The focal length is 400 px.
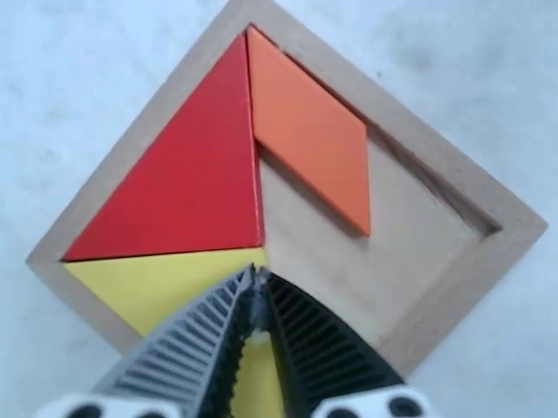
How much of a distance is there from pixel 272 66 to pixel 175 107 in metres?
0.032

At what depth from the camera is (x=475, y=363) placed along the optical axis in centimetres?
12.2

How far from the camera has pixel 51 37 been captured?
129 mm

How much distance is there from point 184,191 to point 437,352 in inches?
3.62

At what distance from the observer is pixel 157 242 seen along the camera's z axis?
12.1 centimetres

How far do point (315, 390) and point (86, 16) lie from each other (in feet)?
0.421

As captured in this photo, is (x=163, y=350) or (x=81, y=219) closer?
(x=163, y=350)

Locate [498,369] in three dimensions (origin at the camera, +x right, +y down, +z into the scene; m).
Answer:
(0.070, 0.051, 0.122)

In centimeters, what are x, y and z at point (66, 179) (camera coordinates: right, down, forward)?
(-6.7, -0.8, 13.1)

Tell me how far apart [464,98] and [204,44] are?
79 millimetres

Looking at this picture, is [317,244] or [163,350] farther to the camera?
[317,244]

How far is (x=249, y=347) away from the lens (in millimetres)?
125

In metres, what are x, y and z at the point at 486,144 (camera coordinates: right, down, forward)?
(0.065, -0.018, 0.119)

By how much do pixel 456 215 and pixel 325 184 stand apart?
0.133 feet

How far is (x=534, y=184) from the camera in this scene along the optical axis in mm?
119

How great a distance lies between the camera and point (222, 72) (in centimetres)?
11.8

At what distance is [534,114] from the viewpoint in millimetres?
117

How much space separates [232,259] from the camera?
0.392ft

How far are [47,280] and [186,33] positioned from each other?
9.0 cm

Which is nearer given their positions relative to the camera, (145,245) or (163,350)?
(163,350)

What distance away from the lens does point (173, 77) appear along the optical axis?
0.121 m
